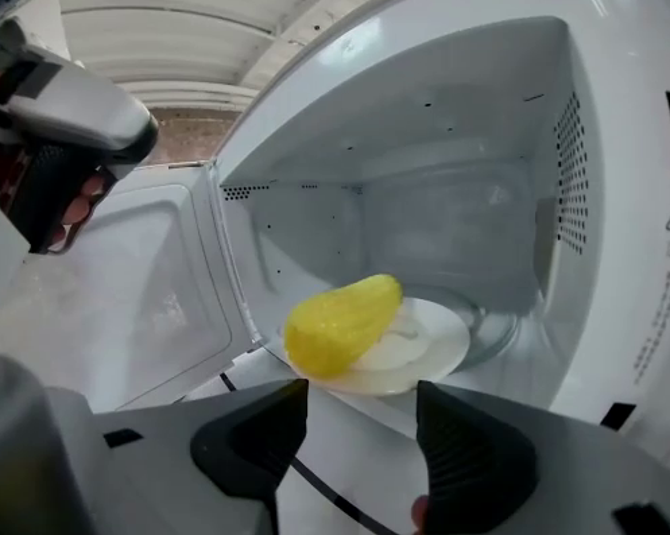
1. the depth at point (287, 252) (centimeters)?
In this image, the depth of point (287, 252) is roughly 28.8 centimeters.
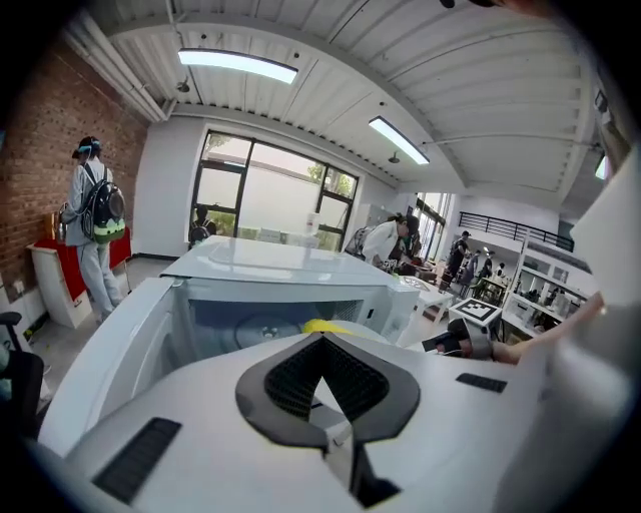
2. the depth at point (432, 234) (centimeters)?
In this image, the depth of point (432, 234) is roughly 506.5 centimeters.
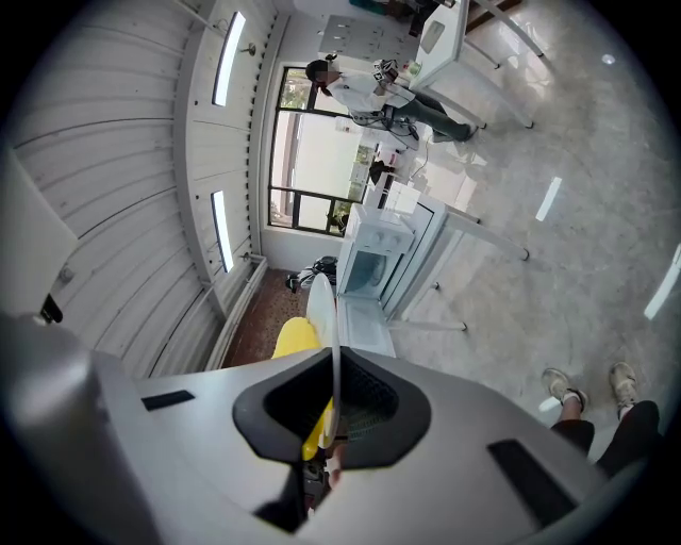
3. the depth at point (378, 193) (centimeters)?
In this image, the depth of point (378, 193) is roughly 295.9 centimeters.
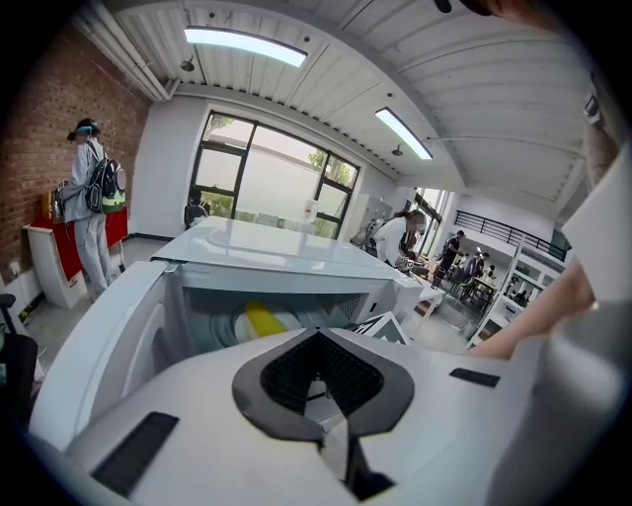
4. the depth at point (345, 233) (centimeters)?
In this image, the depth of point (345, 233) is roughly 378.3 centimeters.
